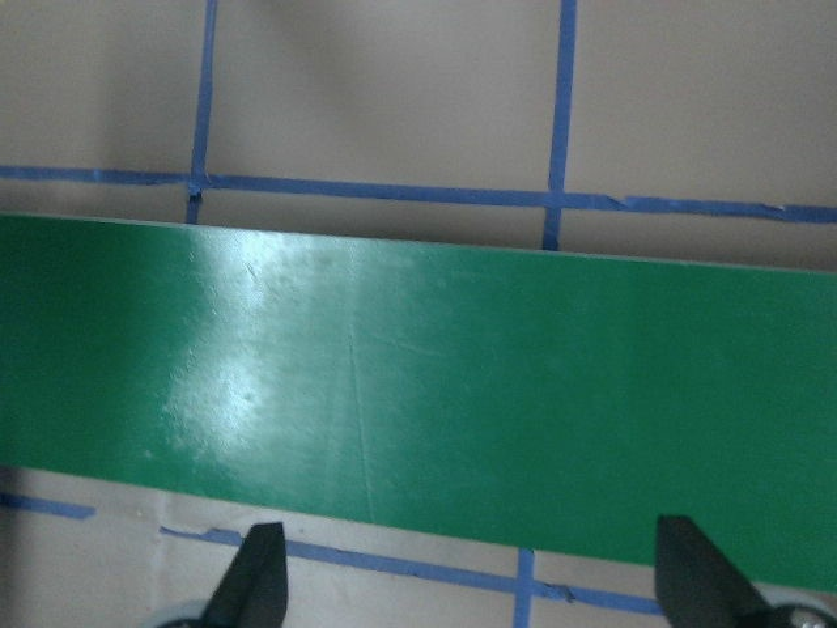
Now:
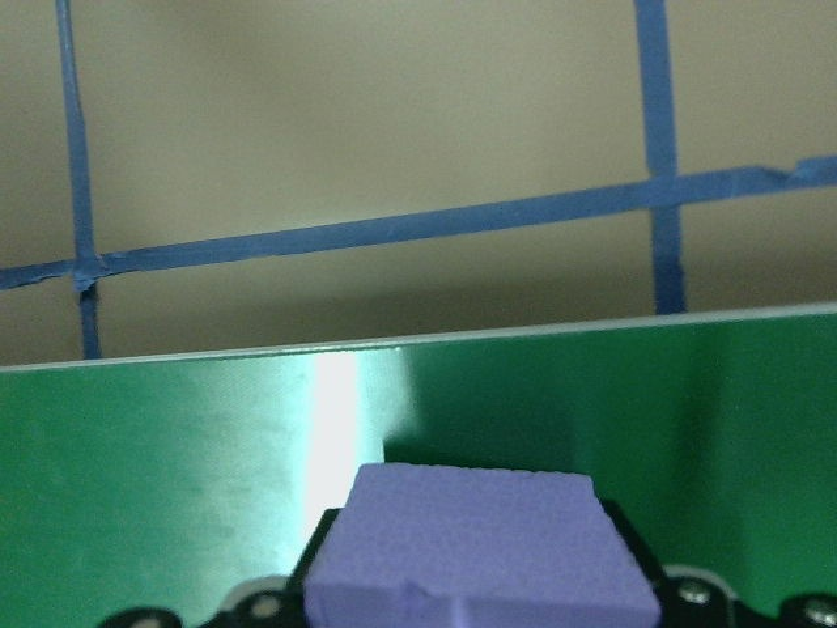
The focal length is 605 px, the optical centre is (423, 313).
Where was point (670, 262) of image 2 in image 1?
[551, 238]
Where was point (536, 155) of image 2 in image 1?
[489, 165]
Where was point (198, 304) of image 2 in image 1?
[268, 216]
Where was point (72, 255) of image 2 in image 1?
[188, 172]
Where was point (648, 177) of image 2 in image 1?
[547, 190]
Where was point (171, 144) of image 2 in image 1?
[270, 115]
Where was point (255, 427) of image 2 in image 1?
[315, 273]
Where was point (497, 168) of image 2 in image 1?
[466, 168]
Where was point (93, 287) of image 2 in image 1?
[199, 193]
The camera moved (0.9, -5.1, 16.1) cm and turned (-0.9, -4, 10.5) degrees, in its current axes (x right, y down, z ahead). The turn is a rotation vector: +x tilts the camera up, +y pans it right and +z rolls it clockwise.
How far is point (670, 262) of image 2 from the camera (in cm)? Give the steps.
Match in image 1: (551, 238)
Lens distortion: small
Without the rotation = (551, 238) rotated by (0.9, 4, -10.5) degrees = (579, 201)
Parallax in x = 579 - 670 = -91 px
Pixels from centre = 579 - 423 = 156 px
Depth = (focal length · move right - pixels from centre · move ahead) / parallax = (605 · 0.9 - 156 · 16.1) / (-91) = (544.5 - 2511.6) / (-91) = -1967.1 / (-91) = 21.6 cm
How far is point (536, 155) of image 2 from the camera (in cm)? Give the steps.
Match in image 1: (489, 165)
Lens distortion: small
Without the rotation = (489, 165) rotated by (0.9, 4, -10.5) degrees = (503, 140)
Parallax in x = 503 - 536 = -33 px
Pixels from centre = 503 - 423 = 80 px
Depth = (focal length · move right - pixels from centre · move ahead) / parallax = (605 · 0.9 - 80 · 16.1) / (-33) = (544.5 - 1288) / (-33) = -743.5 / (-33) = 22.5 cm
